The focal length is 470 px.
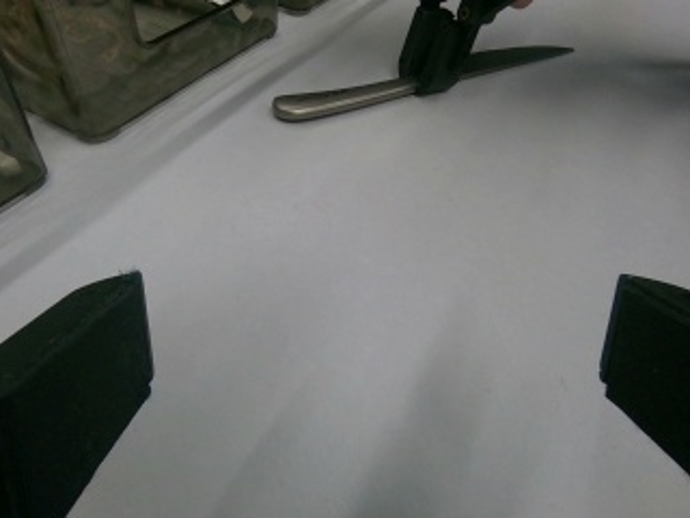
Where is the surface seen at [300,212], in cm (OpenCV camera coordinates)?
(-1.9, -2.0, 19.9)

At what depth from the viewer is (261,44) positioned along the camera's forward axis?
0.937 ft

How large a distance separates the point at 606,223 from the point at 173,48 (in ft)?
0.721

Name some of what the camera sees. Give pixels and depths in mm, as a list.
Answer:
- knife (384, 91): 257 mm

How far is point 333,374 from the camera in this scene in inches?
6.04

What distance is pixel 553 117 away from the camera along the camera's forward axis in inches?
10.79

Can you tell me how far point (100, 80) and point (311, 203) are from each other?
0.102 m

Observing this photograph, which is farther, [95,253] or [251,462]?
[95,253]

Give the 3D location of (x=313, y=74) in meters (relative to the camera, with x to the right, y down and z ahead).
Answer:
(-0.018, -0.107, 0.272)

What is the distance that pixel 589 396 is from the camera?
0.161 m

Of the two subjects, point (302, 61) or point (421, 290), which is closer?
point (421, 290)

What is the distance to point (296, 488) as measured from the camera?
13.0 centimetres

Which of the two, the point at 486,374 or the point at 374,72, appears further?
the point at 374,72

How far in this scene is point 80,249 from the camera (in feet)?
0.563

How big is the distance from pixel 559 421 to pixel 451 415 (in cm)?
3.6

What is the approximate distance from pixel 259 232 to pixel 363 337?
2.41 inches

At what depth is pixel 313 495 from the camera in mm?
129

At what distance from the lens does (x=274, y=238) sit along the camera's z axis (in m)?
0.188
